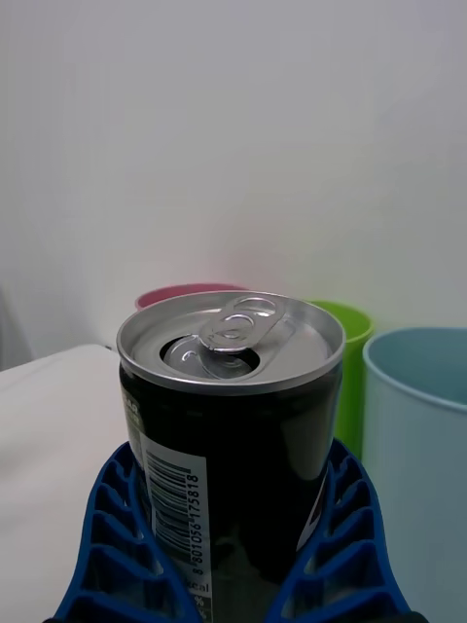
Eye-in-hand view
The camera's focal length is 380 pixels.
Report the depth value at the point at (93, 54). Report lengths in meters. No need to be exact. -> about 0.66 m
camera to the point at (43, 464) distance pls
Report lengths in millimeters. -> about 547 mm
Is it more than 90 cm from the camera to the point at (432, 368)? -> nope
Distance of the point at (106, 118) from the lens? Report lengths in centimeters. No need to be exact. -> about 69 cm
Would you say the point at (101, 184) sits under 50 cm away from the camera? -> nope
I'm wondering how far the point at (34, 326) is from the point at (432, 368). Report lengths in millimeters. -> about 1171 mm
